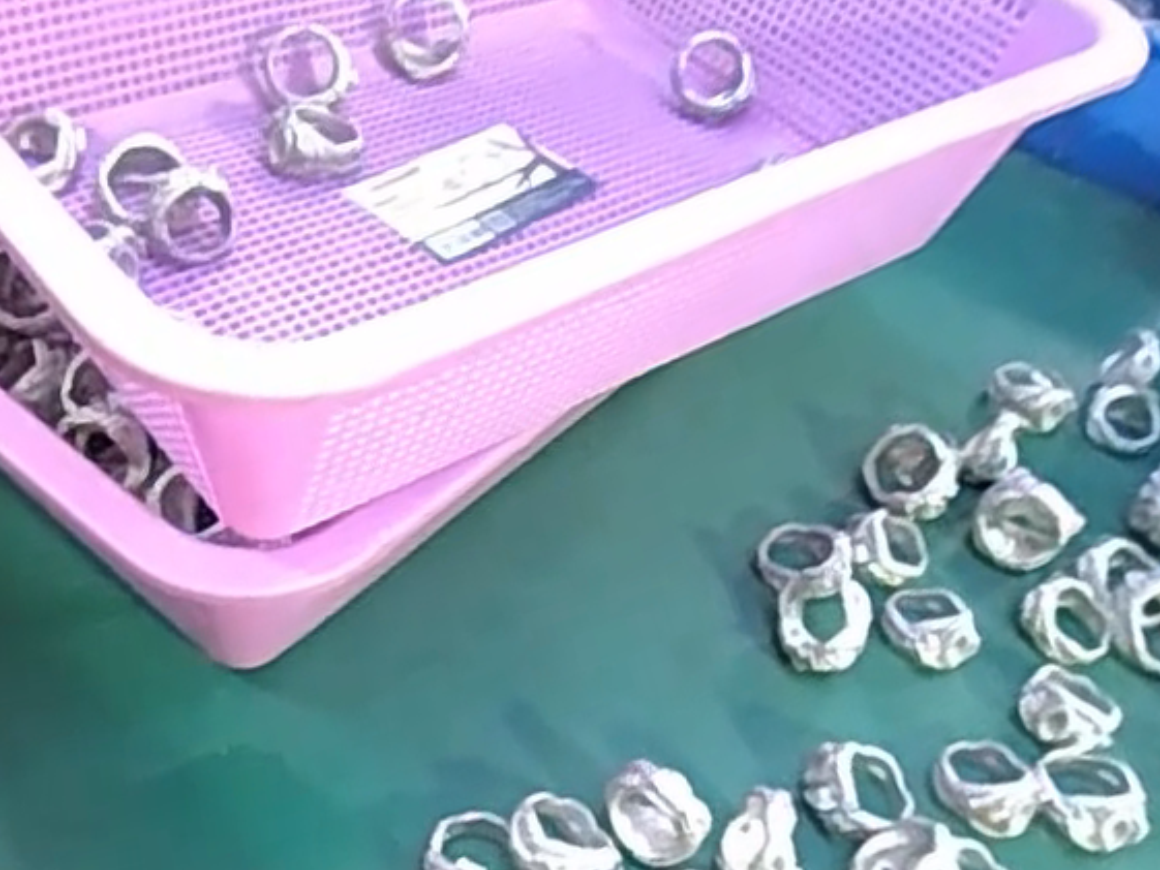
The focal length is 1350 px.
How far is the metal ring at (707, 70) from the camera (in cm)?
43.5
